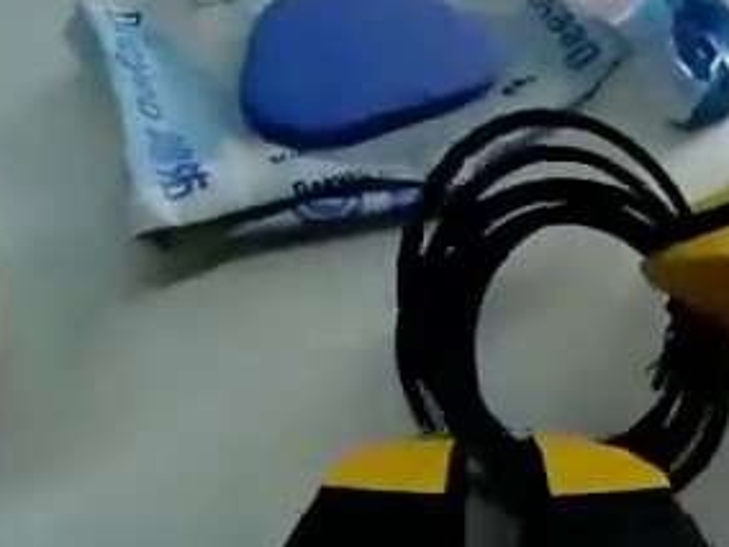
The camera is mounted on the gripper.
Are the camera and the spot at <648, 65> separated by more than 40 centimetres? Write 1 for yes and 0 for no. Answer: 0
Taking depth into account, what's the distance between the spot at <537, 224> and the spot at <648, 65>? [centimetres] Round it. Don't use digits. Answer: Fourteen centimetres.
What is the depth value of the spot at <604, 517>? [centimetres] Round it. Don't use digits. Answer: Seven centimetres.
